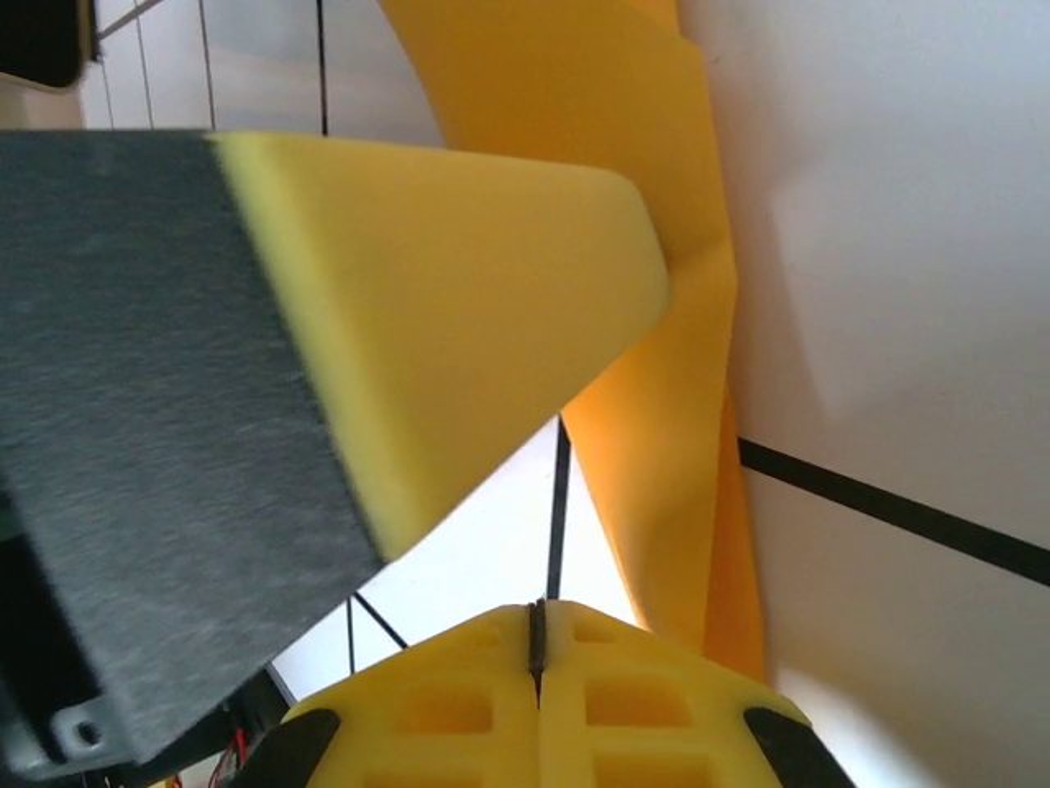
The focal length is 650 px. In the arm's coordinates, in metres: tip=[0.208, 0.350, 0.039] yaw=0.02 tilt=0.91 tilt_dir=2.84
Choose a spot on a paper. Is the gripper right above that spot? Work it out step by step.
Paper: at (657, 427)
Going straight down, the gripper lands at: (642, 590)
Offset right in the picture ≈ 0.004 m
Offset up in the picture ≈ 0.029 m
Picture right, in the arm's axes = (cos(yaw), sin(yaw)) = (cos(0.02), sin(0.02)) = (1.000, 0.020)
Picture up, in the arm's axes = (-sin(yaw), cos(yaw)) = (-0.020, 1.000)
Move = offset right × picture right + offset up × picture up = 0.004 × (1.000, 0.020) + 0.029 × (-0.020, 1.000) = (0.003, 0.029) m
New position = tip + move = (0.208, 0.350) + (0.003, 0.029) = (0.211, 0.379) m
Length of the move = √(0.003² + 0.029²) = 0.029 m
Lined up (within 0.02 m)? 0.029 ≥ 0.02, so no
